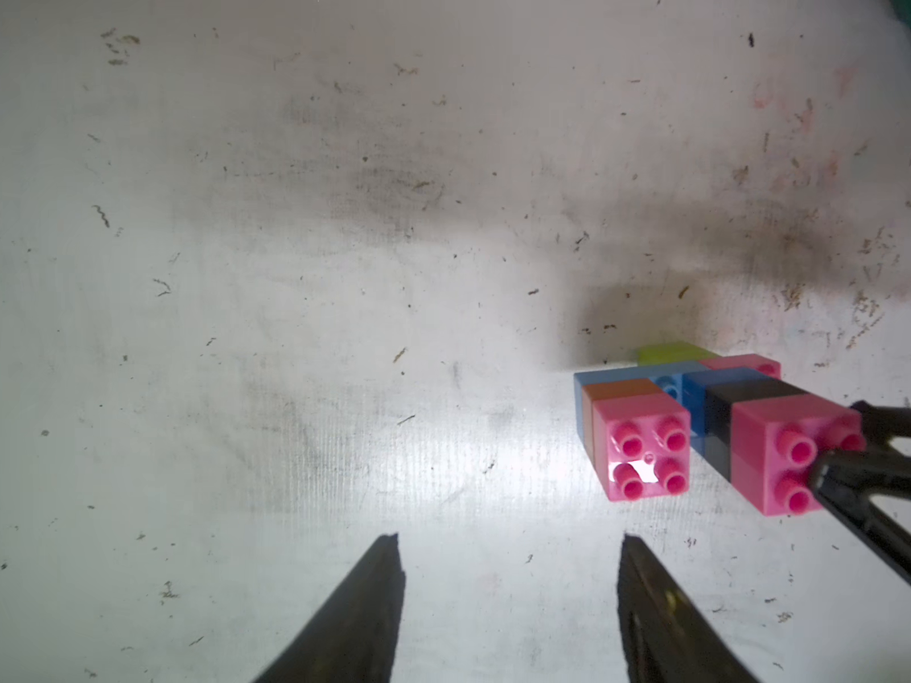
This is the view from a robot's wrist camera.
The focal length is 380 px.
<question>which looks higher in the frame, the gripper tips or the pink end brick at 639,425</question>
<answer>the pink end brick at 639,425</answer>
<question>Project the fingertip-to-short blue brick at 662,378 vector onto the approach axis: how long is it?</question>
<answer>91 millimetres</answer>
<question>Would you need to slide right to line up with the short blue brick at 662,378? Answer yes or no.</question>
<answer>yes</answer>
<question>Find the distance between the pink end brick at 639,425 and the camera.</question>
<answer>139 millimetres</answer>
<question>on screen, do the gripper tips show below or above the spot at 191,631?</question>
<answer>above</answer>
